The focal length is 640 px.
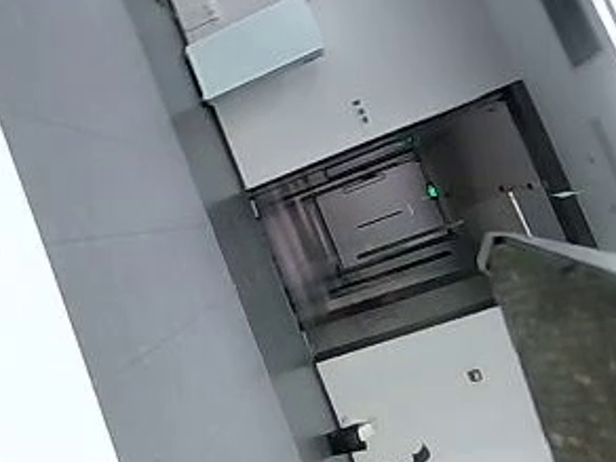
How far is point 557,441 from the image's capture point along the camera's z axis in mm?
89

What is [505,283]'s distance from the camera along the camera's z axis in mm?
98

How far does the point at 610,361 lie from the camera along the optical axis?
7.7cm

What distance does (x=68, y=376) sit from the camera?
37.4cm

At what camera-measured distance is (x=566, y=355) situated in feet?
0.278

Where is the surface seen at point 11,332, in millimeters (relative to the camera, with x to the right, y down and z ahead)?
(-163, 57, 333)

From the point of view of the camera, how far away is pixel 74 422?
36.3 cm

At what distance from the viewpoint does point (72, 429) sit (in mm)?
362

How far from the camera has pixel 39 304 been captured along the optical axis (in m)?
0.370

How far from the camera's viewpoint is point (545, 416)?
0.091 m
